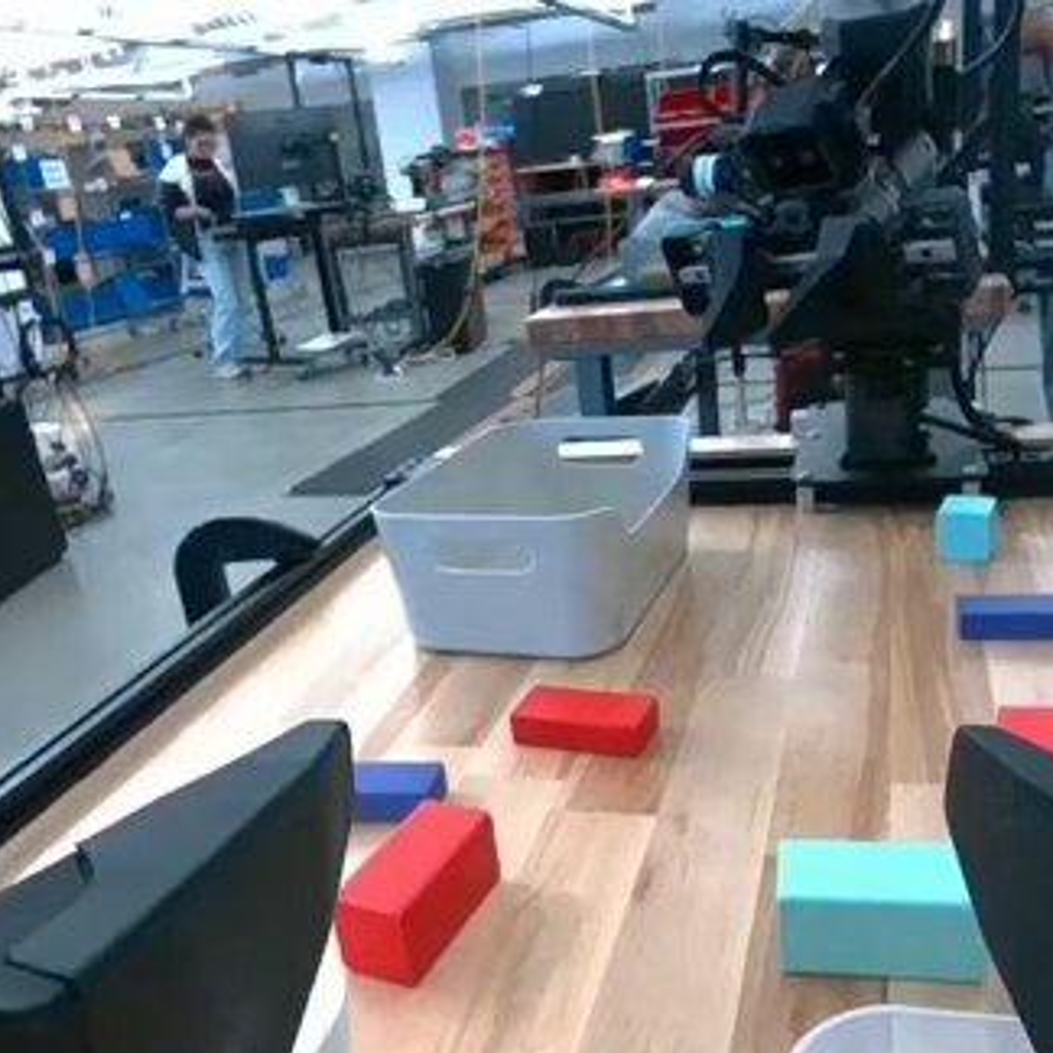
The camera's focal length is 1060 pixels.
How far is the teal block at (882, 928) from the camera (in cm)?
31.9
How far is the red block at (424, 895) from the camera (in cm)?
36.6
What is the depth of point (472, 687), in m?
0.537
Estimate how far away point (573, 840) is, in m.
0.410
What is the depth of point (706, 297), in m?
0.628
